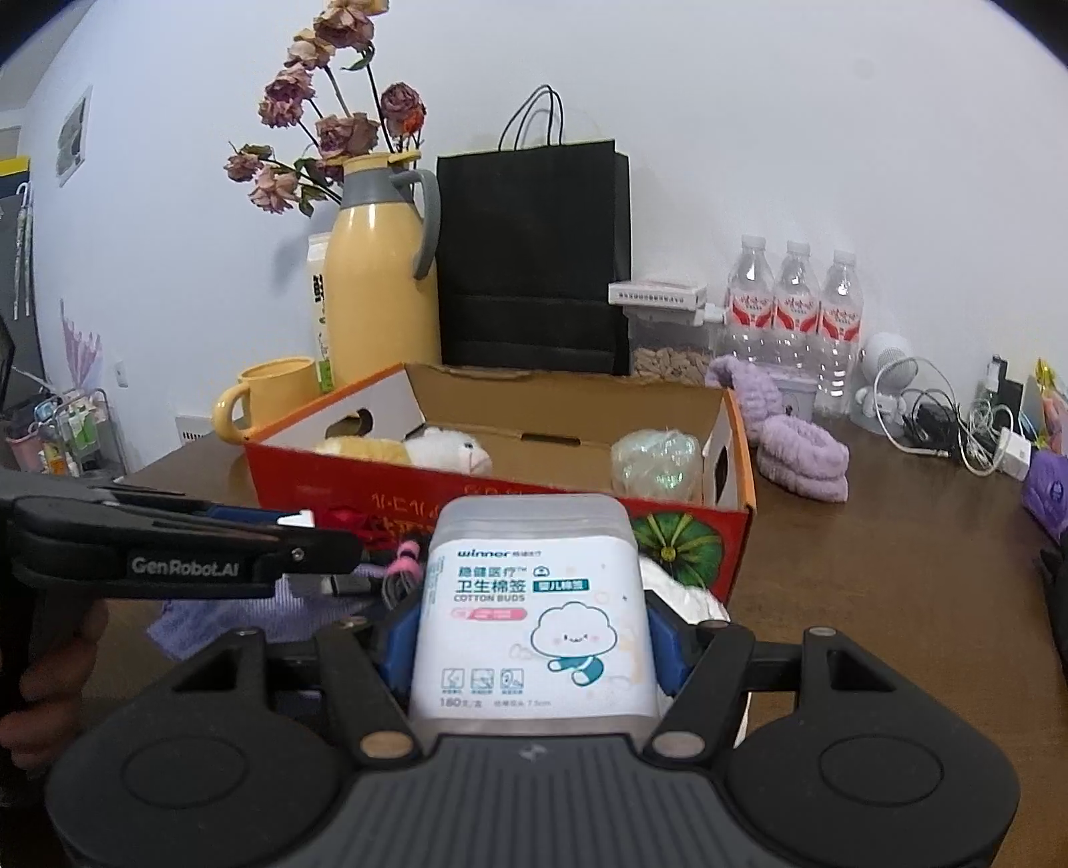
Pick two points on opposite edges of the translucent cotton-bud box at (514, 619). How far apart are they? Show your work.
True size: about 5.4 cm
Opposite edges: (420, 619), (648, 620)
Apparent size = sqrt((648 - 420)^2 + (620 - 619)^2) = 228 px
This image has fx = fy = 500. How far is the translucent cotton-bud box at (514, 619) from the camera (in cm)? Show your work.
Depth = focal length * true size / apparent size = 500 * 5.4 / 228 = 11.8 cm
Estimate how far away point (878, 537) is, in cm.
32.2
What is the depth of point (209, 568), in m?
0.116
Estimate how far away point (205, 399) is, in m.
1.090
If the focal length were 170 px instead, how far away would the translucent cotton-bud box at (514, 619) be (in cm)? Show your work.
Depth = focal length * true size / apparent size = 170 * 5.4 / 228 = 4.0 cm
